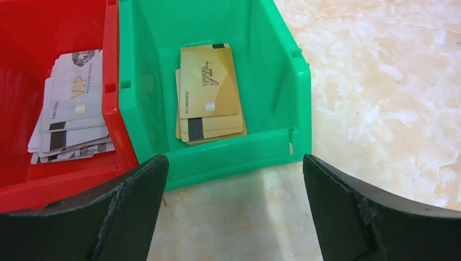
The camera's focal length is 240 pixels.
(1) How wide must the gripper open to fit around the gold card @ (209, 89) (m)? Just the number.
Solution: 0.054
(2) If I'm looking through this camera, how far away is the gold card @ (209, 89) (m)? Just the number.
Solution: 0.224
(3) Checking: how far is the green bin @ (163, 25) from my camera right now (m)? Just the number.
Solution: 0.242
